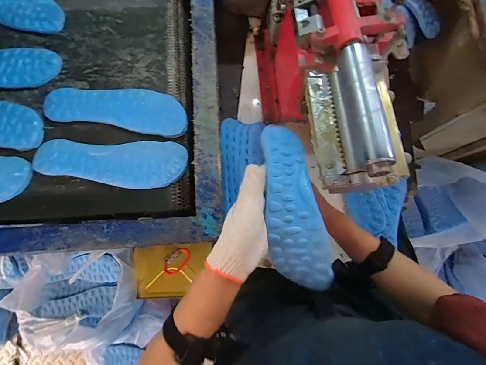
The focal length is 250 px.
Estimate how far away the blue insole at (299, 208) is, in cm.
33.8
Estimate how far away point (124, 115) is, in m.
0.439
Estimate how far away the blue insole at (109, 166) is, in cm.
41.6
